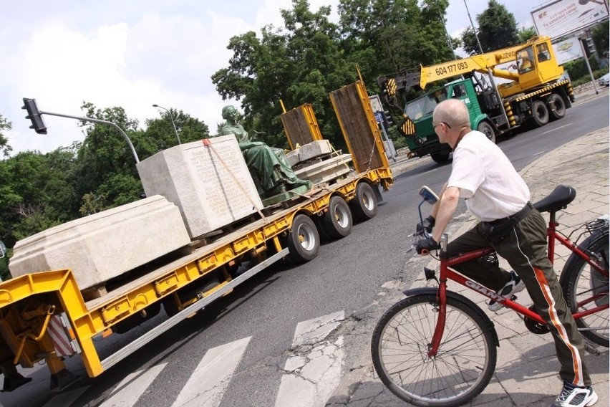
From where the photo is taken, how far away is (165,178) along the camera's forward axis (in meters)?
6.88

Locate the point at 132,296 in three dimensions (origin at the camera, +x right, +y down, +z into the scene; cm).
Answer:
(-183, 98, 512)

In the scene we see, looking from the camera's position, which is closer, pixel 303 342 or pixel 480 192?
pixel 480 192

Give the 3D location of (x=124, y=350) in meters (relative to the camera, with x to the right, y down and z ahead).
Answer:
(-1.80, 1.47, 4.86)

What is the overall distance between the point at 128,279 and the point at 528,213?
4.89 meters

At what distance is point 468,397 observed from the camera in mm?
2908

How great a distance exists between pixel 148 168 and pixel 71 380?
3182mm

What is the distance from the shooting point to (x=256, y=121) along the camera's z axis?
38531 millimetres

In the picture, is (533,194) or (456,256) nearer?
(456,256)

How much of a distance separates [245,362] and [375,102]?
57.0 ft

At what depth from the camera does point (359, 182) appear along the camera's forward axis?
35.3 ft

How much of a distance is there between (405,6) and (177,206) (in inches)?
1441

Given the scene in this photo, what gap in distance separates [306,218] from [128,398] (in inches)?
172

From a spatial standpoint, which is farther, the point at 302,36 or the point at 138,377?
the point at 302,36

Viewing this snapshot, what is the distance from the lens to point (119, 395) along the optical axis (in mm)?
5105

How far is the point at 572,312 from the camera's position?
293cm

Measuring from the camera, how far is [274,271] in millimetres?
8414

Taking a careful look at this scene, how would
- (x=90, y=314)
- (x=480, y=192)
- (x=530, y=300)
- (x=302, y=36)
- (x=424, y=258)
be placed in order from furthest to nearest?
(x=302, y=36), (x=424, y=258), (x=90, y=314), (x=530, y=300), (x=480, y=192)

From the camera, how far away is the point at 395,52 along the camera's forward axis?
36.3 m

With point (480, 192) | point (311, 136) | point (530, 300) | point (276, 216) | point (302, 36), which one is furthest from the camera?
point (302, 36)

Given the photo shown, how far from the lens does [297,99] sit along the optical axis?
3378 cm

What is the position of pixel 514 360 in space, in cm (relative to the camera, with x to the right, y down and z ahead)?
(140, 105, 325)

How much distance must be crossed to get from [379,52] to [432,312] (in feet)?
123
